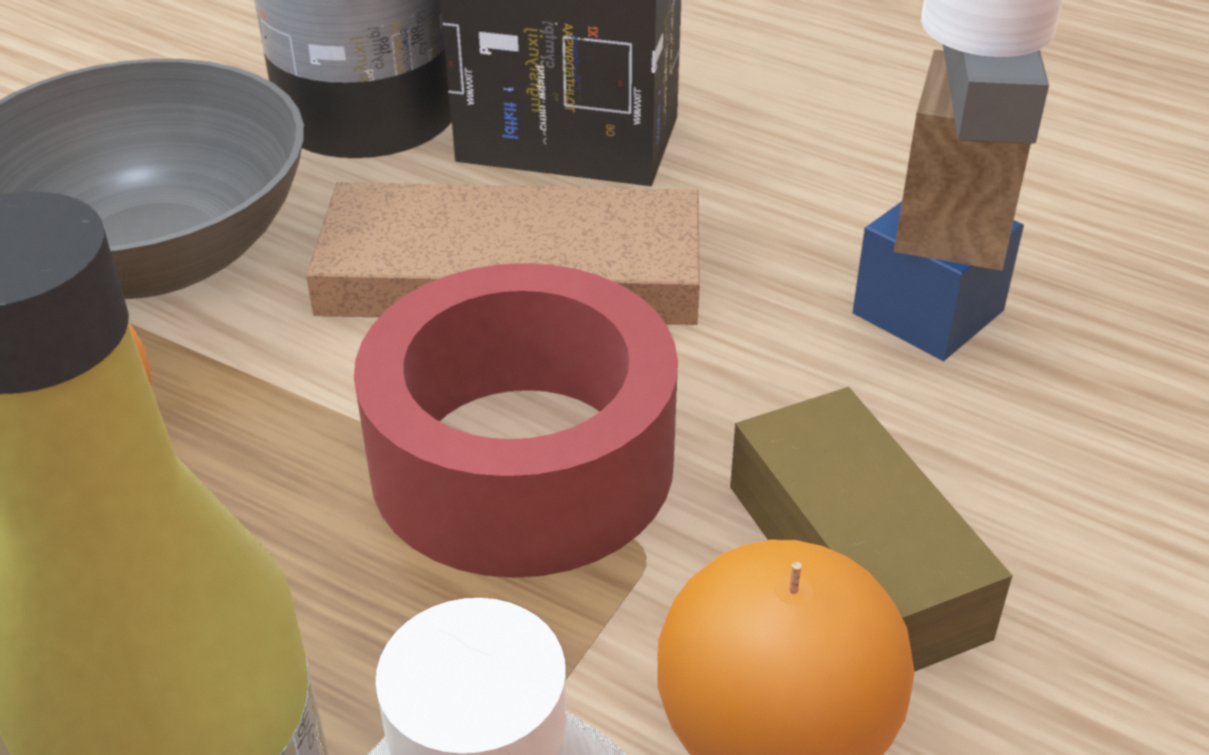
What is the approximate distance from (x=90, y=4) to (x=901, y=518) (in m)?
0.56

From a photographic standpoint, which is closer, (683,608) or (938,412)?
(683,608)

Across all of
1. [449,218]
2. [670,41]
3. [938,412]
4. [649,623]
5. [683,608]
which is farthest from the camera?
[670,41]

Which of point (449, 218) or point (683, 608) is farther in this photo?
point (449, 218)

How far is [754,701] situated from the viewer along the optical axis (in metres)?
0.37

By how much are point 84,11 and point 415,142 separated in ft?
0.78

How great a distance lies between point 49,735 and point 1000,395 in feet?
1.24

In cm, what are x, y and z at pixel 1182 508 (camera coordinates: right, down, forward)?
(20.0, 4.5, 49.1)

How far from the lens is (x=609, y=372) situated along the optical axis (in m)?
0.51

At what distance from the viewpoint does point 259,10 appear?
63.3 centimetres

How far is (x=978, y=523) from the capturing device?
0.49m

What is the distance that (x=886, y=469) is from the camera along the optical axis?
0.46 meters

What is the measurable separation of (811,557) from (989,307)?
0.678 feet

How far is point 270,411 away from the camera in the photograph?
20.84 inches

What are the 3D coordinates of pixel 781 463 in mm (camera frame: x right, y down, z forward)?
(58, 28, 464)

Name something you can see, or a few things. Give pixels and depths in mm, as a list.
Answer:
- bowl (158, 160): 633 mm

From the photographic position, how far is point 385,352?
1.576 feet

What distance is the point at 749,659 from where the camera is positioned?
1.211ft
